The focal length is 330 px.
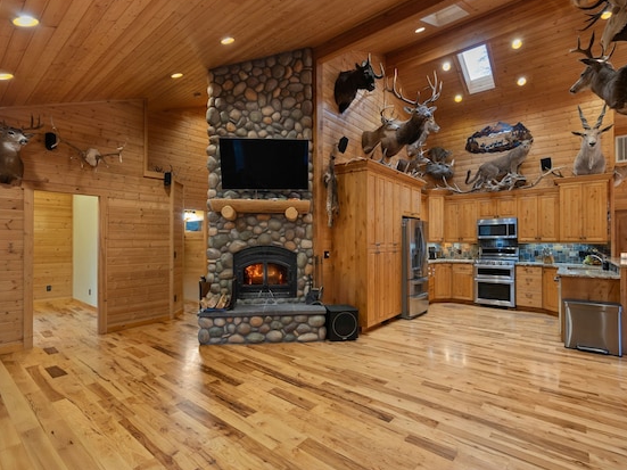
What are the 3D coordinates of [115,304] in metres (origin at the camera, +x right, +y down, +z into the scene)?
(-2.98, 1.05, 5.10)

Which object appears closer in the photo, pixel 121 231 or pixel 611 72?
pixel 611 72

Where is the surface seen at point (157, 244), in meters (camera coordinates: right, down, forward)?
(-2.59, 0.15, 5.63)

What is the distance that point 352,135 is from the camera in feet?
18.0

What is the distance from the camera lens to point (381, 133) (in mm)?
5479

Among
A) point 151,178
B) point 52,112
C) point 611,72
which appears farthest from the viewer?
point 151,178

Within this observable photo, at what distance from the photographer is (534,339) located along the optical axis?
14.0 feet

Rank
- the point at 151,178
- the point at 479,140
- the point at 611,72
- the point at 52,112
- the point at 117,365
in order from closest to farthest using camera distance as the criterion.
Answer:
the point at 611,72 < the point at 117,365 < the point at 52,112 < the point at 151,178 < the point at 479,140

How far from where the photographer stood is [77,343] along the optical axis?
14.8 ft

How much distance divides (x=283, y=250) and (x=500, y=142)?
17.9 ft

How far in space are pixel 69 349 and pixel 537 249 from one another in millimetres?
7913

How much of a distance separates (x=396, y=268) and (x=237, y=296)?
2.52 m

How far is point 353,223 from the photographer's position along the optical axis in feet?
15.6

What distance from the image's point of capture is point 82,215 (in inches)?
280

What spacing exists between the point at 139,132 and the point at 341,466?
547cm

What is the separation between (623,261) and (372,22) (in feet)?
13.9

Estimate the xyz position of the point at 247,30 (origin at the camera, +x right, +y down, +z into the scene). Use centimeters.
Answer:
(-73, -229, 375)

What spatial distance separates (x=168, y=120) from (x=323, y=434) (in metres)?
5.85

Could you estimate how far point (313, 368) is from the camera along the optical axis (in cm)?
341

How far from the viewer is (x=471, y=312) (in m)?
5.99

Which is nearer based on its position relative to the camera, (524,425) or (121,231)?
(524,425)

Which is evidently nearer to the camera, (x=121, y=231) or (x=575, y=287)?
(x=575, y=287)

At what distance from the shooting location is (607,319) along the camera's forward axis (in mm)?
3642
